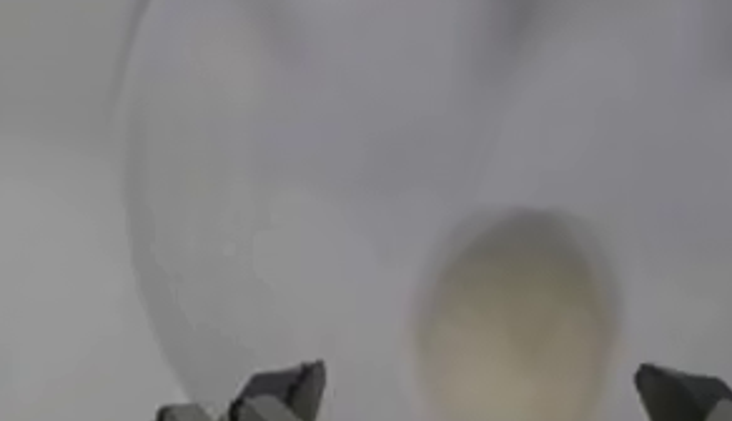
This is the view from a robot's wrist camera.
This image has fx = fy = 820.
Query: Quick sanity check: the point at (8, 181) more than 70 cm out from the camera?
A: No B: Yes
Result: A: No
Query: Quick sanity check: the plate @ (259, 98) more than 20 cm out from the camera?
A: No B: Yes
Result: B: Yes
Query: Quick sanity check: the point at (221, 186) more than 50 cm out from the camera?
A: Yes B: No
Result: B: No
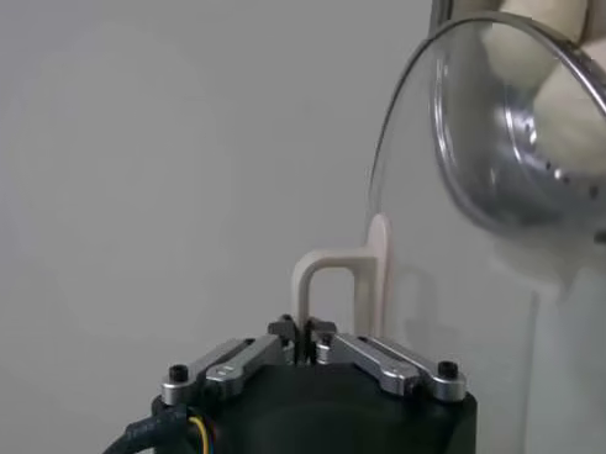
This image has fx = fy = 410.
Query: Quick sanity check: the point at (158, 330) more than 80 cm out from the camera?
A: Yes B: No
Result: B: No
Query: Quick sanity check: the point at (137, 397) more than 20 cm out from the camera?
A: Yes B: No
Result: A: Yes
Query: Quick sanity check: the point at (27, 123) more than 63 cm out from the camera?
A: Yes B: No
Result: B: No
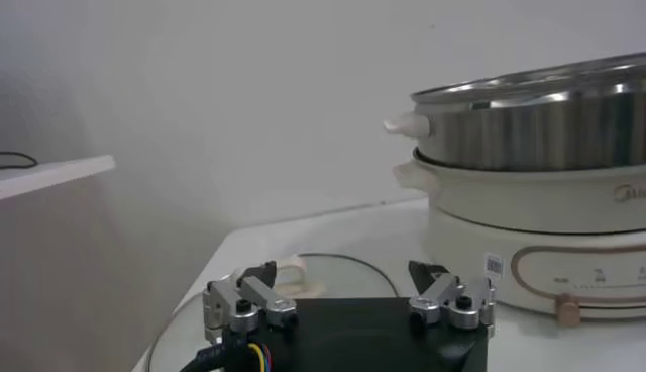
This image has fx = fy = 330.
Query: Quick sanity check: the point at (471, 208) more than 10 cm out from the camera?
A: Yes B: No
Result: A: Yes
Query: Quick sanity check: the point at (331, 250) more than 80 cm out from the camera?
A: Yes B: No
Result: B: No
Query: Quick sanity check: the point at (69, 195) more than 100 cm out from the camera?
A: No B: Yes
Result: A: No
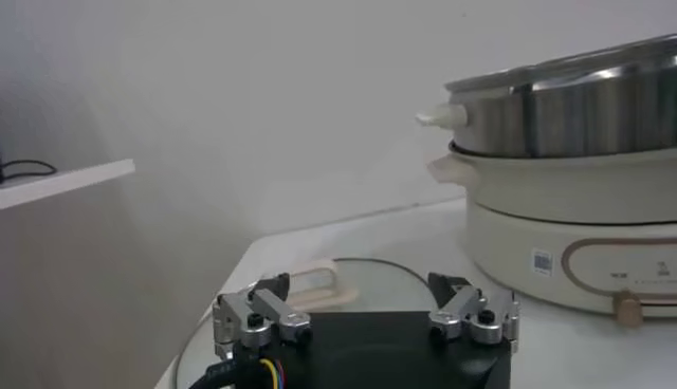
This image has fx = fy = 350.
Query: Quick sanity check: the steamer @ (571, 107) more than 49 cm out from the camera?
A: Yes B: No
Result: B: No
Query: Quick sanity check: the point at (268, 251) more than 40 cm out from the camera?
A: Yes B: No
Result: A: Yes
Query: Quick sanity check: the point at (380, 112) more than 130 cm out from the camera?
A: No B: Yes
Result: A: No
